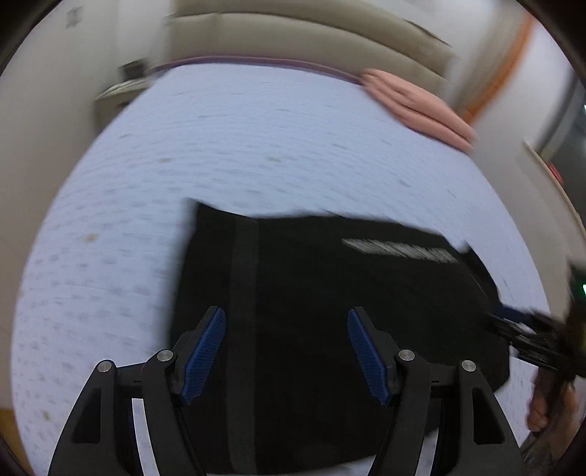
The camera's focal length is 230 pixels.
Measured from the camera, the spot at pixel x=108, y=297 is 266 mm away.
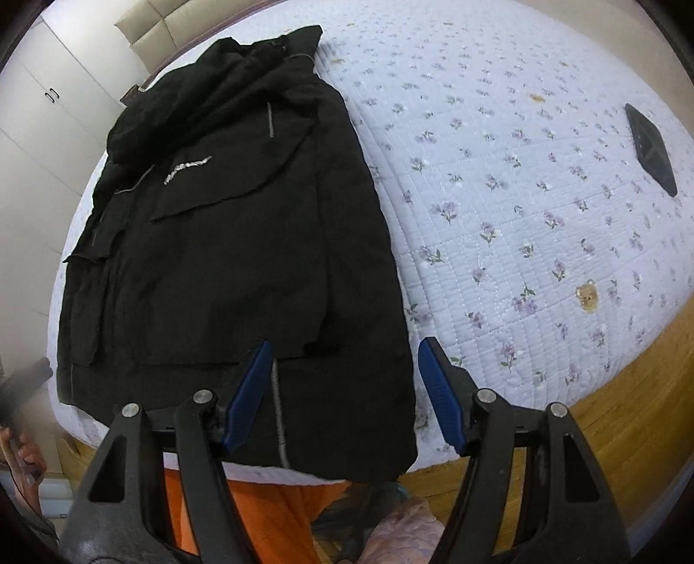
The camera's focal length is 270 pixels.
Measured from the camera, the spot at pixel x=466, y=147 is 188 mm away.
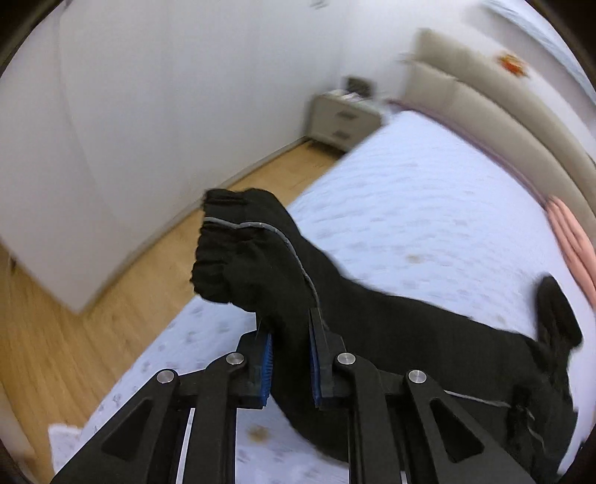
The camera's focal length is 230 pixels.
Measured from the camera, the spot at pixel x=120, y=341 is 690 mm away.
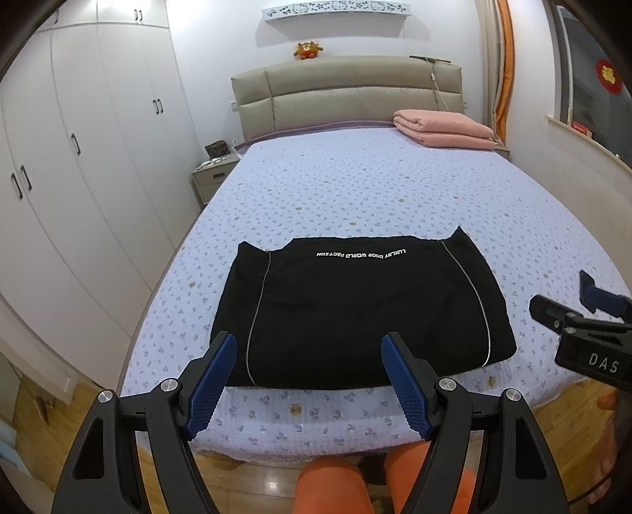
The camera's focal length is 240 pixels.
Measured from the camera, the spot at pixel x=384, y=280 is 395 mm away.
